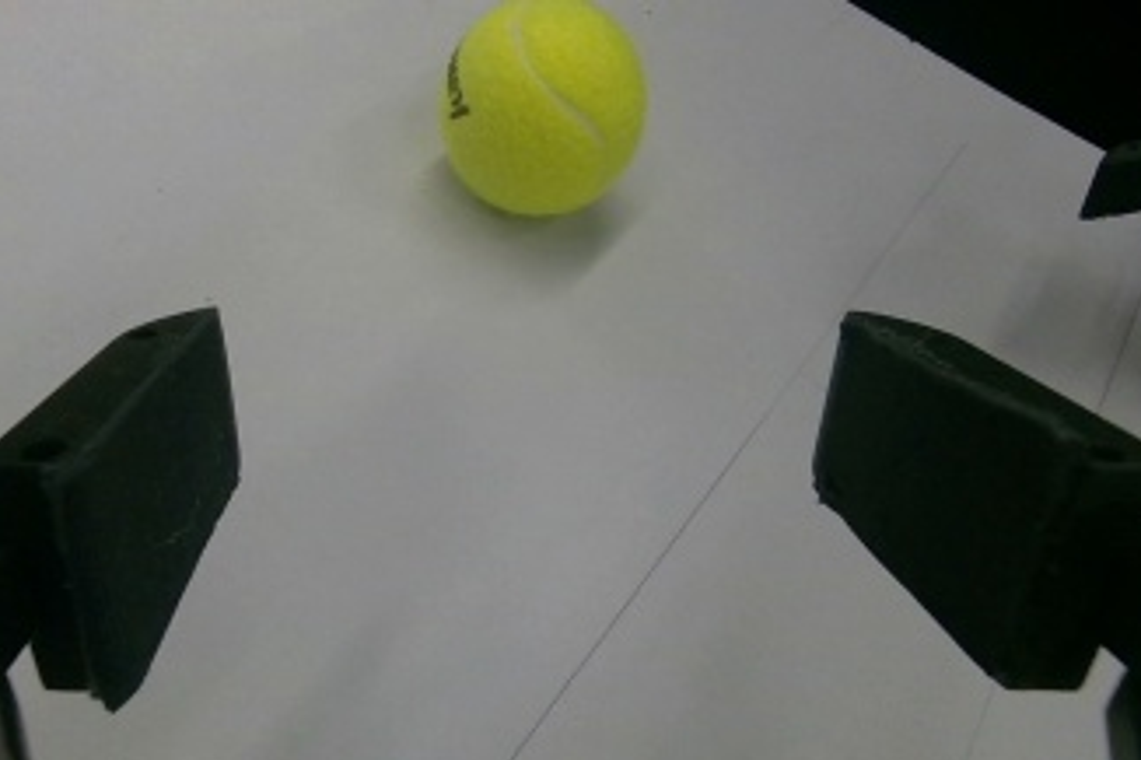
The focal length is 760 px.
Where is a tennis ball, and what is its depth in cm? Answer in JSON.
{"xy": [544, 103], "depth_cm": 21.7}
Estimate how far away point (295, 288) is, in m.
0.23
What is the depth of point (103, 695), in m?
0.07
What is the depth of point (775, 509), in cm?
22.6
